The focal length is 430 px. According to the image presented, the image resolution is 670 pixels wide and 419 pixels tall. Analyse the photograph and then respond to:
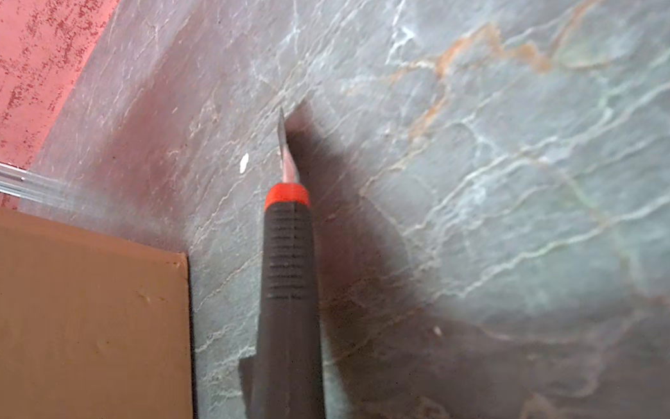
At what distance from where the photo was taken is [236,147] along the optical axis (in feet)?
0.630

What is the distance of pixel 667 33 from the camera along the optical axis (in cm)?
8.9

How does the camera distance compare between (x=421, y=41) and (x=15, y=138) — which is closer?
(x=421, y=41)

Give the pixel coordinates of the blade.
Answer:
[286,158]

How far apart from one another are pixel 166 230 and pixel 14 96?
52.1 cm

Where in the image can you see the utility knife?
(285, 299)

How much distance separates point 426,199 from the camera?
11.4cm

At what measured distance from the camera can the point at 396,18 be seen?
14.1cm

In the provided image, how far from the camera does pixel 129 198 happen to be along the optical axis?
0.280 meters

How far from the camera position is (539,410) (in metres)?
0.084

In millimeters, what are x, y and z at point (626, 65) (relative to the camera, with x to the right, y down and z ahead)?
(54, -25, 93)

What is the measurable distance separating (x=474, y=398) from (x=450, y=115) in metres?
0.064

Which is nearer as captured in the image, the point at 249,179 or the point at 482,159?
the point at 482,159

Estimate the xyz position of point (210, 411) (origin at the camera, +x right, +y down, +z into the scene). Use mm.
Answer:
(-49, 74, 158)

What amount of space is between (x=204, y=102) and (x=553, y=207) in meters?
0.182

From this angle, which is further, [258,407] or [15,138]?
[15,138]

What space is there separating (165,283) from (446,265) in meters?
0.128

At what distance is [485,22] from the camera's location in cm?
11.7

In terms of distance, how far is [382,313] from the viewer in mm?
113
